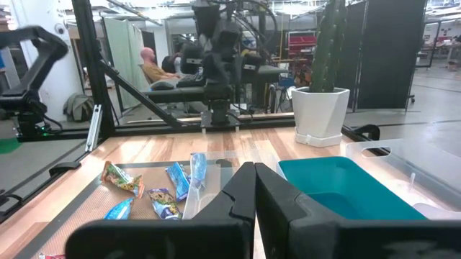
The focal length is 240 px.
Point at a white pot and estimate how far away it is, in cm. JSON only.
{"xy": [319, 107], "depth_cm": 58.8}
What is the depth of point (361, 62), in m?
3.34
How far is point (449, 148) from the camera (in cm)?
235.0
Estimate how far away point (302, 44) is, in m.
3.36
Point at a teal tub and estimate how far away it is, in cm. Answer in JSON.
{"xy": [330, 178], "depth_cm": 40.6}
